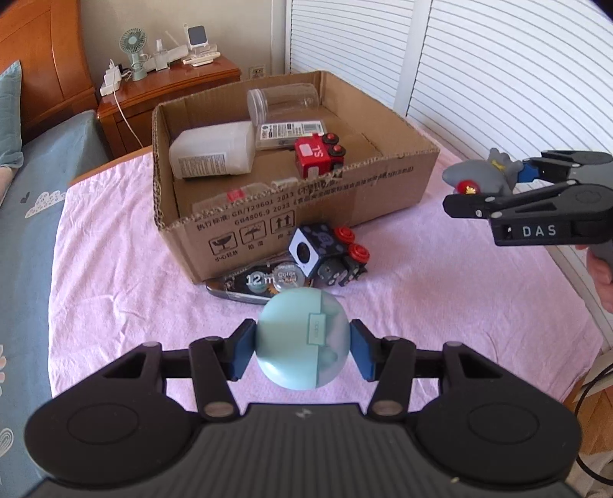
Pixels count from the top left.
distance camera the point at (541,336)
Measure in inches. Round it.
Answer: 8 inches
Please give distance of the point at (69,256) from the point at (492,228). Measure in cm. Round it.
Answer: 39 centimeters
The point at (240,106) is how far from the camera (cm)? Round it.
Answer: 36 centimeters
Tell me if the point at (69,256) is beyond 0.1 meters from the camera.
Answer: Yes
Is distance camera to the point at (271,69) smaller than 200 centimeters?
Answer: Yes
